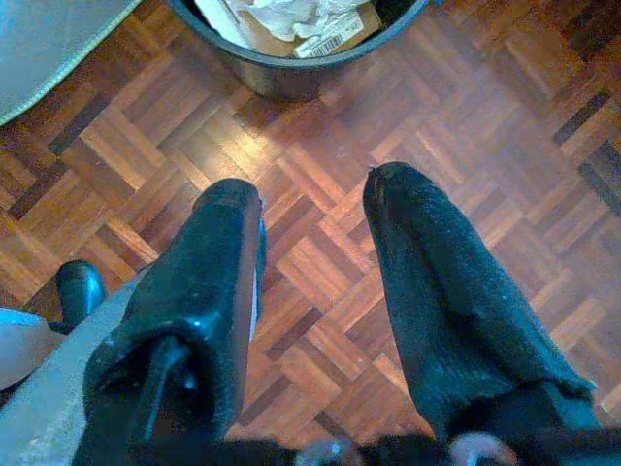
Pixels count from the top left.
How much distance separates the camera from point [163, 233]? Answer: 647 mm
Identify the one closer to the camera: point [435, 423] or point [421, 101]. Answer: point [435, 423]
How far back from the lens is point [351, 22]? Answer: 429 mm
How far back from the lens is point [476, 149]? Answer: 664 mm
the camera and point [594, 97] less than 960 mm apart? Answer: yes
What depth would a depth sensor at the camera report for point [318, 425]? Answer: 685 mm
